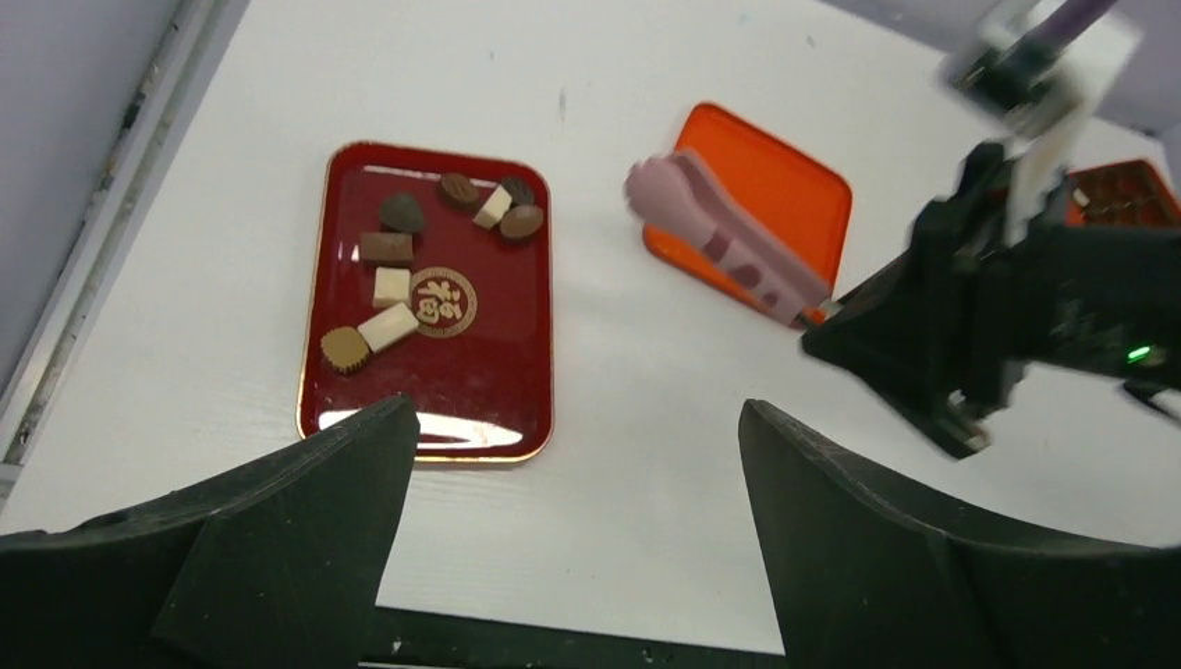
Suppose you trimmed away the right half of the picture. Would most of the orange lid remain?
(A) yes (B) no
B
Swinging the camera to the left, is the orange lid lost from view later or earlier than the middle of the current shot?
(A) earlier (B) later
A
